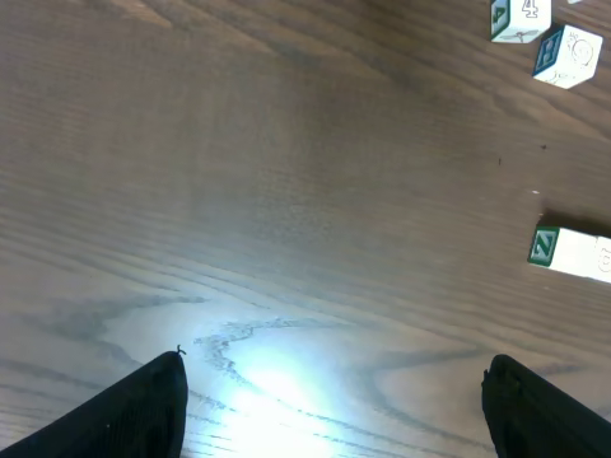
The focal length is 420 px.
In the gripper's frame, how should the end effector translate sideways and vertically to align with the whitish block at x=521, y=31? Move 13.1cm to the right and 7.1cm up.
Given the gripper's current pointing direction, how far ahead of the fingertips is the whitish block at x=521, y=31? 25.4cm ahead.
